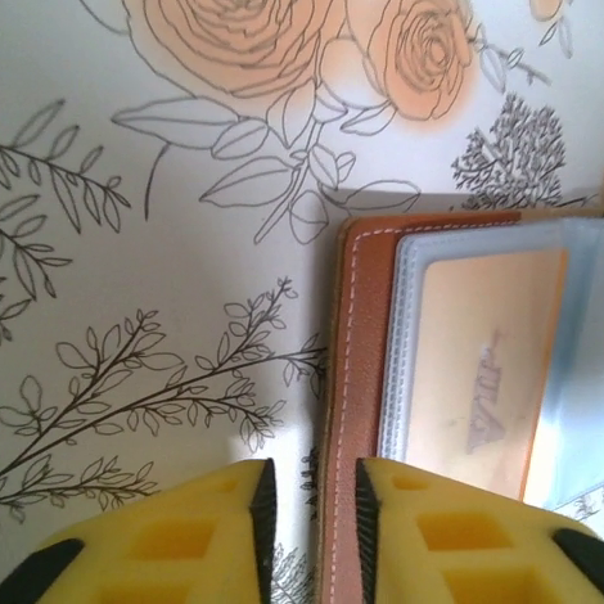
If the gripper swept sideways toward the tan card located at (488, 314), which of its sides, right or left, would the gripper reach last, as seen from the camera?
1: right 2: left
1
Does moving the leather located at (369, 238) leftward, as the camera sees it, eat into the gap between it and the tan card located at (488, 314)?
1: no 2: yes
1
